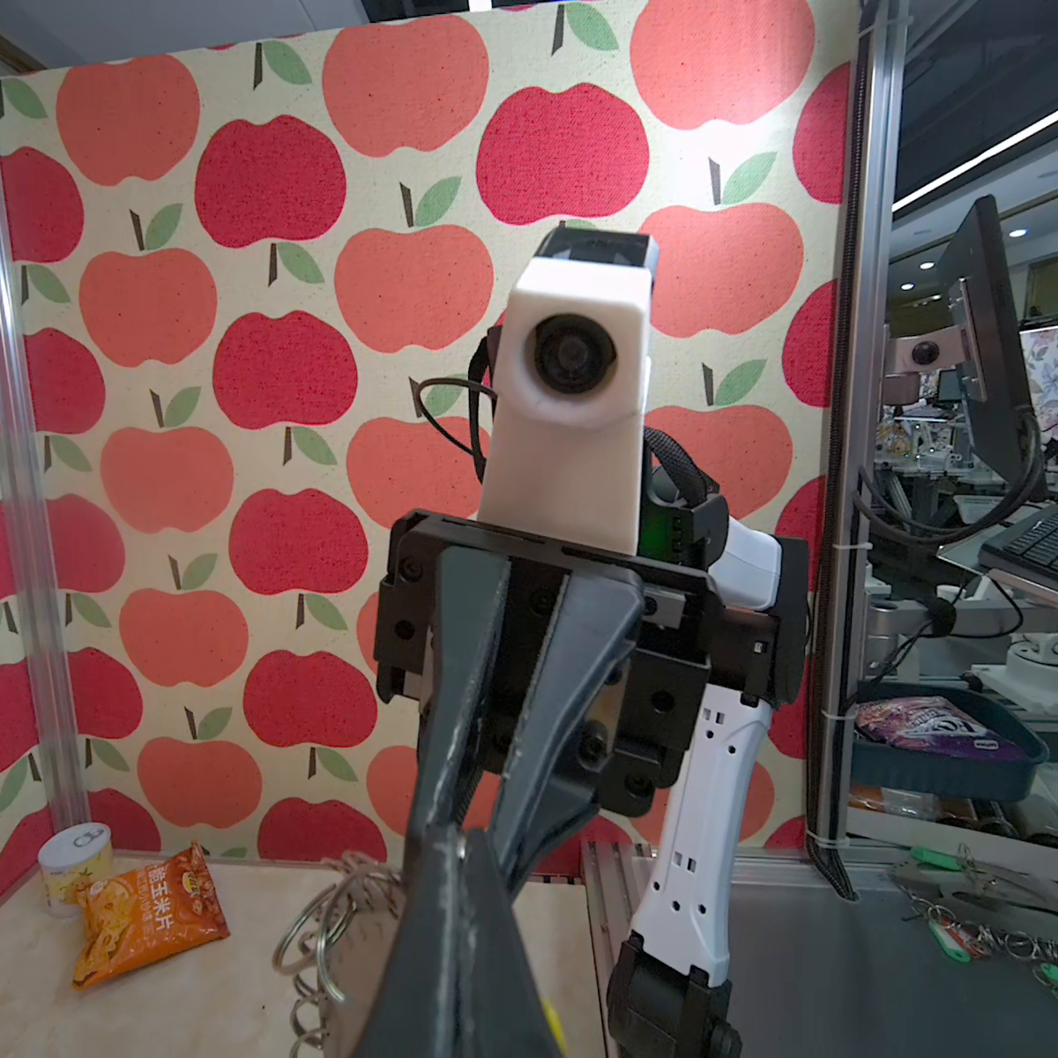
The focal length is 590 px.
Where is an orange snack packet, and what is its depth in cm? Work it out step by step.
Position in the image: (154, 912)
Opposite edges: (122, 874), (153, 962)
Size in the image = √((153 - 122)² + (962 - 874)²) = 93 px
Actual size ≈ 9.9 cm
Depth = focal length × actual size / size in the image = 590 × 9.9 / 93 = 62.8 cm
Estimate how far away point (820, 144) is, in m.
0.632
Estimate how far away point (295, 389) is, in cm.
73.9
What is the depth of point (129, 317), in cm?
75.5
